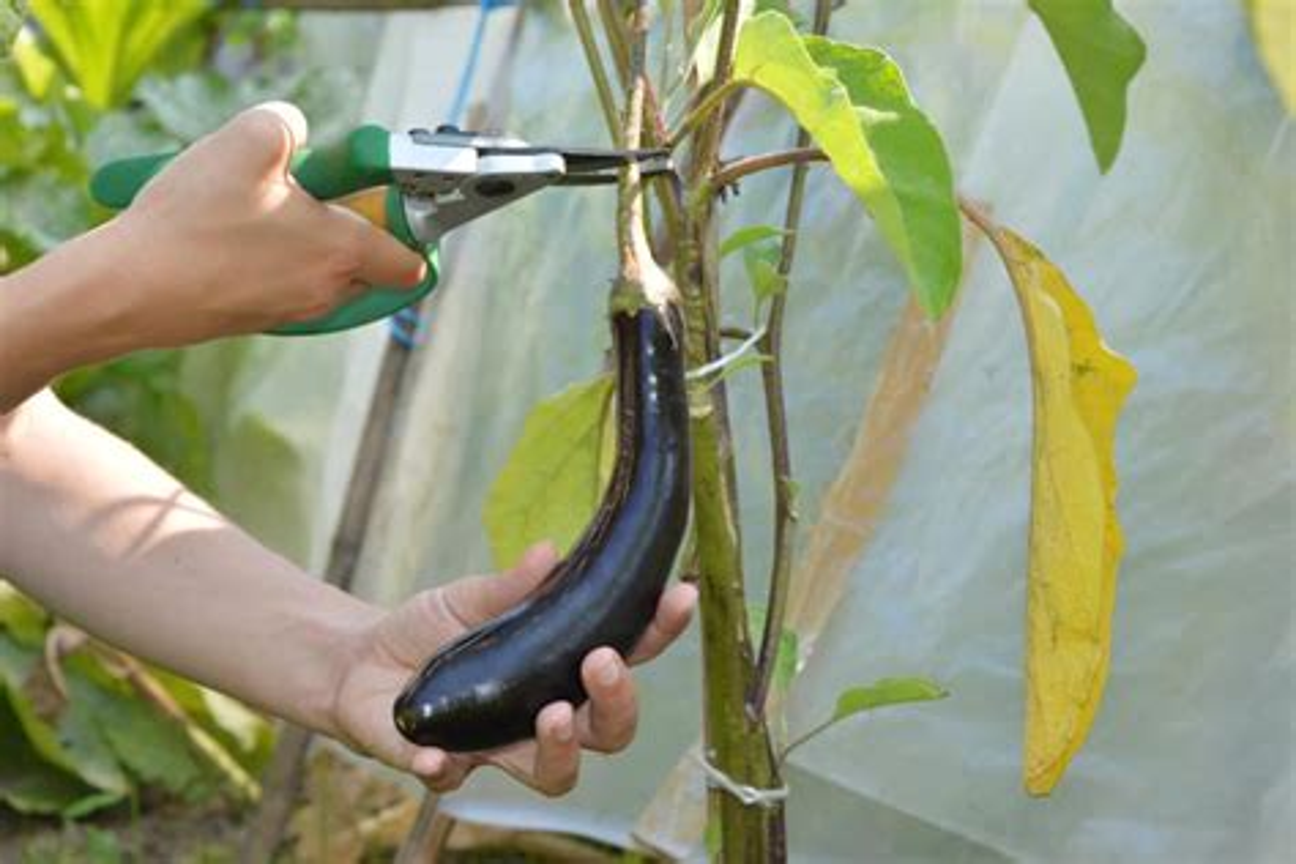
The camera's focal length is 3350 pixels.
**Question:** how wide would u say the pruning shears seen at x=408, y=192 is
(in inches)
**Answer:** 2.3in

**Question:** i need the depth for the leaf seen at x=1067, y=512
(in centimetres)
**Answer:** 127.3cm

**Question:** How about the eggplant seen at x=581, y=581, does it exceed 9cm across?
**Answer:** no

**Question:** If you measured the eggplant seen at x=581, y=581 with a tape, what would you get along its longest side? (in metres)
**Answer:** 0.170m

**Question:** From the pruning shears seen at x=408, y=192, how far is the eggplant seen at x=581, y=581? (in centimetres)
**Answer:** 15.4cm

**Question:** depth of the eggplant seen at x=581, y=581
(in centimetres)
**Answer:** 118.7cm

